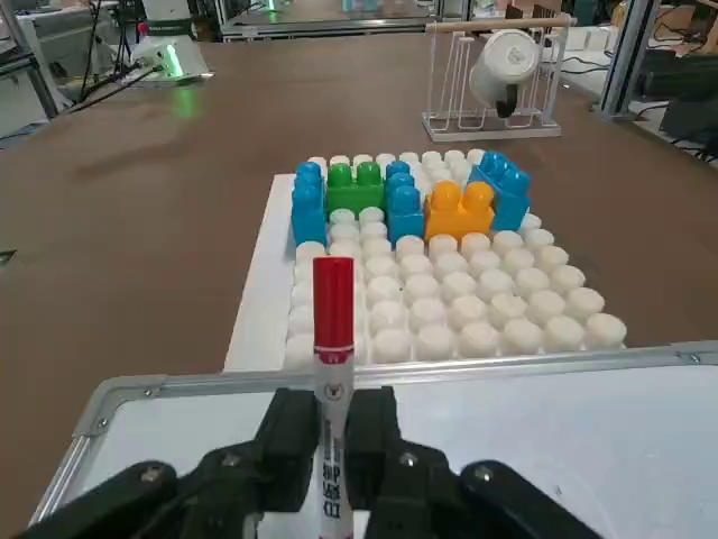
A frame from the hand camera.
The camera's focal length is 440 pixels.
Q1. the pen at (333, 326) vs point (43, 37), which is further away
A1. point (43, 37)

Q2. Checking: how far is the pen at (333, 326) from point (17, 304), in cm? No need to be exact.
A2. 42 cm

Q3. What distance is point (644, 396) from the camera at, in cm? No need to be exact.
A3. 28 cm

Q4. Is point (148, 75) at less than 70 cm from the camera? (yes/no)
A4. no

